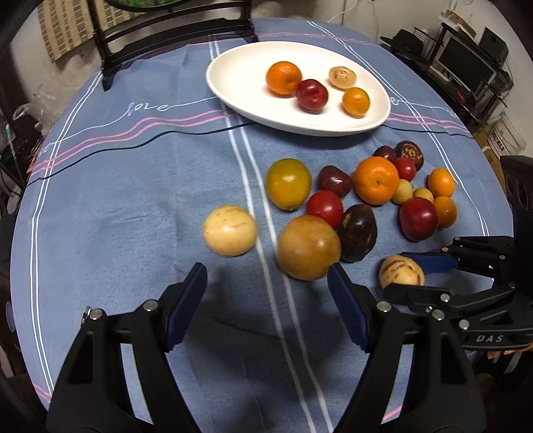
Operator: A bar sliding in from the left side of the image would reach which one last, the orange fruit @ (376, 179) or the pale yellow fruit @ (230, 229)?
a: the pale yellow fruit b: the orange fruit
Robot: b: the orange fruit
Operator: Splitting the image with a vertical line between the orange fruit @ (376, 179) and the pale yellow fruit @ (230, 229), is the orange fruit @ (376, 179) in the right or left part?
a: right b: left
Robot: a: right
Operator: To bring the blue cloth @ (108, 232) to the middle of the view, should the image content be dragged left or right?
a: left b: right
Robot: b: right
